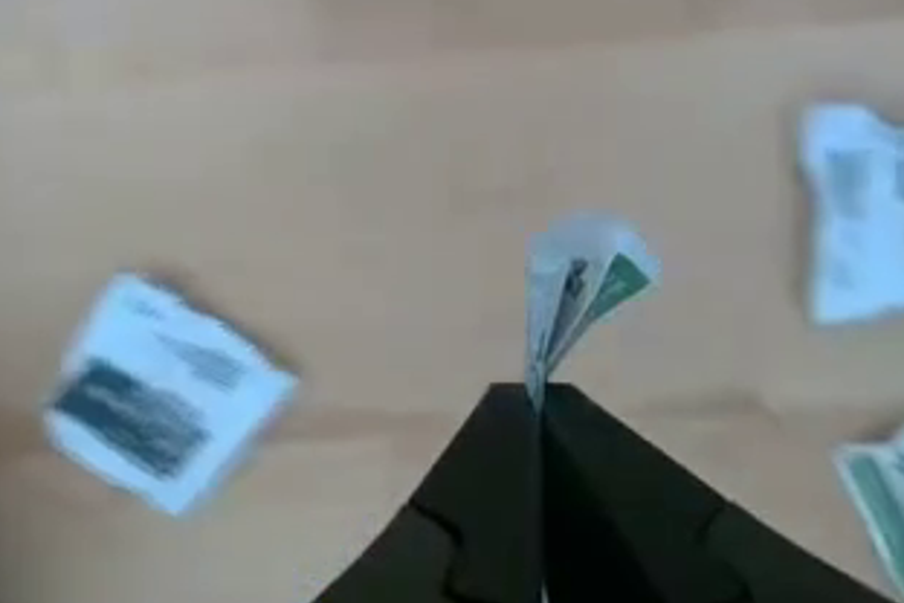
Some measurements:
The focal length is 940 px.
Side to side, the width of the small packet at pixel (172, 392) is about 5 centimeters.
